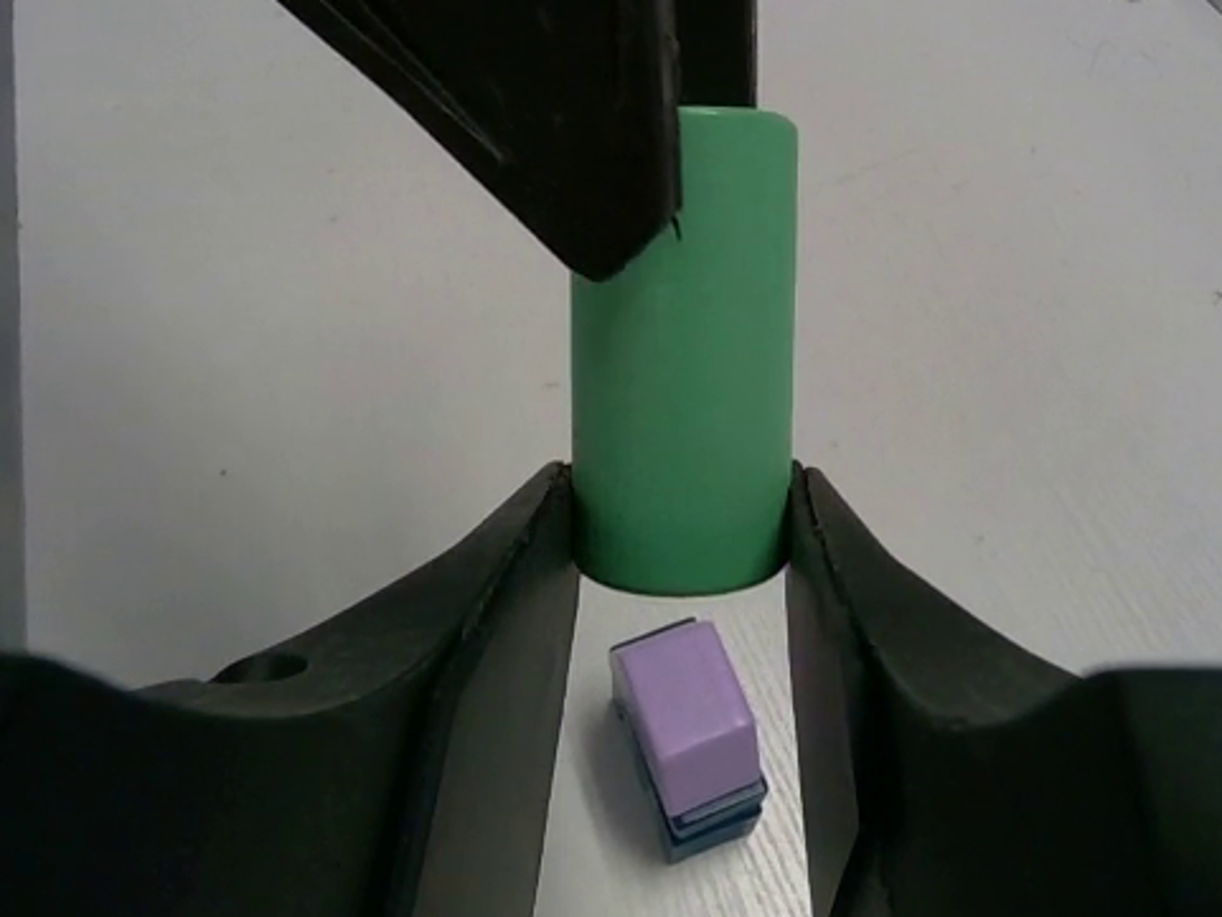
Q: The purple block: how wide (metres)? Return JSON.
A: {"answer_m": 0.032}
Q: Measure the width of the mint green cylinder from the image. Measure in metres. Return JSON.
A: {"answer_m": 0.028}
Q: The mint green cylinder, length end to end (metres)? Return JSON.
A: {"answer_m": 0.059}
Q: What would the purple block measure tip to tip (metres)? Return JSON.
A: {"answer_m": 0.052}
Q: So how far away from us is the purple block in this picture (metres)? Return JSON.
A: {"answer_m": 0.283}
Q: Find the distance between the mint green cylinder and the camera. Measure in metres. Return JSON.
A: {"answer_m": 0.119}
